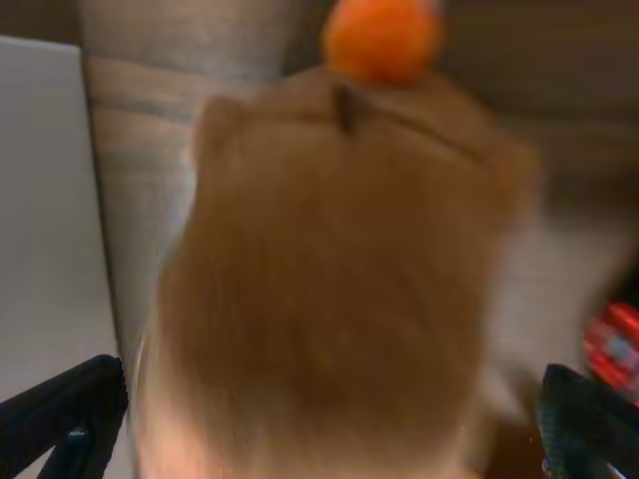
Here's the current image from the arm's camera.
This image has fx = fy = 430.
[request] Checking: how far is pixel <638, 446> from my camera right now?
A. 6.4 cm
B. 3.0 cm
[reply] A
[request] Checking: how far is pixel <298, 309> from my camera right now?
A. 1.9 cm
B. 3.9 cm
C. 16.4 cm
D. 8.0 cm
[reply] D
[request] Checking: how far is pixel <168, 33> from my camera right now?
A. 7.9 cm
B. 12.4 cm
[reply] B
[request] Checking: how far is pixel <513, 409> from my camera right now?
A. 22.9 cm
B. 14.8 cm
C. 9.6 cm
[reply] B
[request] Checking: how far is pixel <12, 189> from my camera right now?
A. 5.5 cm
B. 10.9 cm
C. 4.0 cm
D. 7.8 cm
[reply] B
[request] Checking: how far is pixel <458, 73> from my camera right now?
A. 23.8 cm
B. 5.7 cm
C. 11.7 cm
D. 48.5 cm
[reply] C
